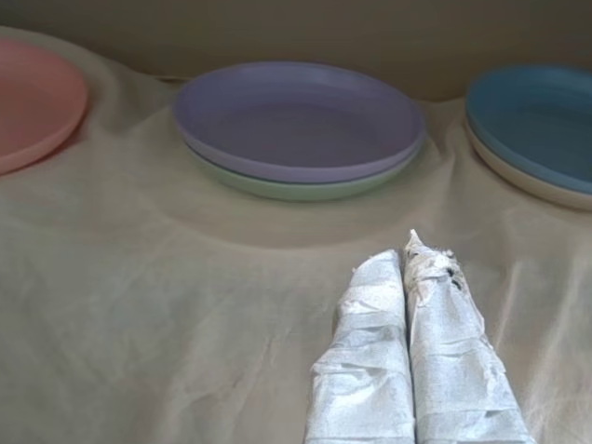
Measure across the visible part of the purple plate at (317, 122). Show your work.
Real span: about 18.6 cm
Opposite edges: (177, 122), (423, 122)
Span in the image = 423 - 177 = 246 px
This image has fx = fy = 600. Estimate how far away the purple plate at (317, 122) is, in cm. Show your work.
Distance from the camera = focal length * real span / span in the image = 600 * 18.6 / 246 = 45.4 cm
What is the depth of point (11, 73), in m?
0.504
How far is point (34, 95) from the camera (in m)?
0.484
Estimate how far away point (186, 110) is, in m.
0.459
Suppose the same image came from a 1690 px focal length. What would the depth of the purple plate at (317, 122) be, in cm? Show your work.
Distance from the camera = focal length * real span / span in the image = 1690 * 18.6 / 246 = 127.8 cm
